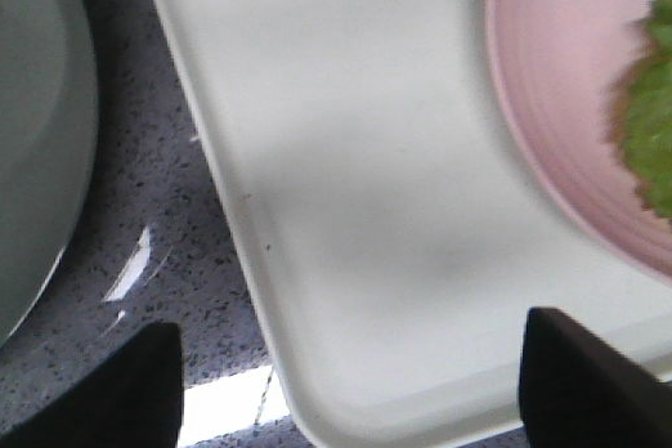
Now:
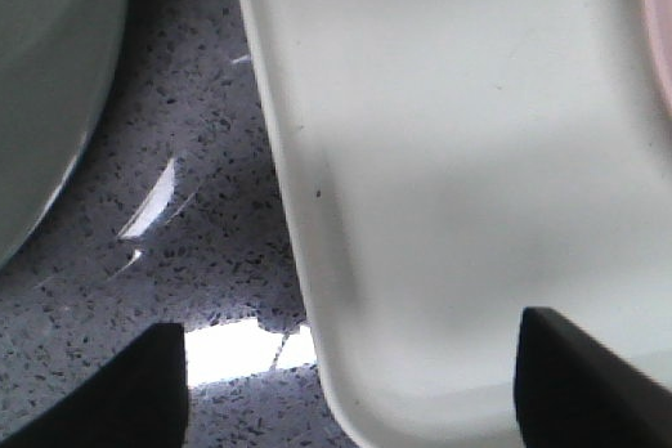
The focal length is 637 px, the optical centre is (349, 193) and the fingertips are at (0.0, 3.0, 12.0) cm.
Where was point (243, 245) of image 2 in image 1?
[211, 295]
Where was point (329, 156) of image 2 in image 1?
[274, 215]
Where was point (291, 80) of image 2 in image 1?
[236, 158]
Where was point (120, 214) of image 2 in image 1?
[106, 280]
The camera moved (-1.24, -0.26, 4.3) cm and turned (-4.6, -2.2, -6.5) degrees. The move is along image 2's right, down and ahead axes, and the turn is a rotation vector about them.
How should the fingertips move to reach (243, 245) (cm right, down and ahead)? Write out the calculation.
In image 1: (211, 295)
Lens distortion: small
With the camera's turn undone = (211, 295) rotated by (4.6, 2.2, 6.5) degrees = (230, 228)
Shift in y = 228 - 245 = -17 px
Pixels from centre = 228 - 193 = 35 px
Depth = (focal length * move down - pixels from centre * move ahead) / shift = (637 * (-0.26) - 35 * 4.3) / (-17) = (-165.62 - 150.5) / (-17) = -316.12 / (-17) = 18.6 cm
Right of the camera = (x - centre x) * depth / focal length = (243 - 349) * 18.6 / 637 = -3.1 cm
Down from the camera = (y - centre y) * depth / focal length = (245 - 193) * 18.6 / 637 = 1.5 cm
Offset = (right, down, depth) - fingertips = (-3.1, 1.5, 18.6) - (0.0, 3.0, 12.0) = (-3.1, -1.5, 6.6) cm
Is that point where the fingertips would close? no
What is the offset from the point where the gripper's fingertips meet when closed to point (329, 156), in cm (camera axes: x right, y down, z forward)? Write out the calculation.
In image 1: (274, 215)
Lens distortion: small
With the camera's turn undone = (274, 215) rotated by (4.6, 2.2, 6.5) degrees = (299, 157)
Shift in x = 299 - 329 = -30 px
Pixels from centre = 299 - 349 = -50 px
Depth = (focal length * move right - pixels from centre * move ahead) / shift = (637 * (-1.24) - (-50) * 4.3) / (-30) = (-789.88 - (-215)) / (-30) = -574.88 / (-30) = 19.2 cm
Right of the camera = (x - centre x) * depth / focal length = (329 - 349) * 19.2 / 637 = -0.6 cm
Down from the camera = (y - centre y) * depth / focal length = (156 - 193) * 19.2 / 637 = -1.1 cm
Offset = (right, down, depth) - fingertips = (-0.6, -1.1, 19.2) - (0.0, 3.0, 12.0) = (-0.6, -4.1, 7.2) cm
Is that point where the fingertips would close? no
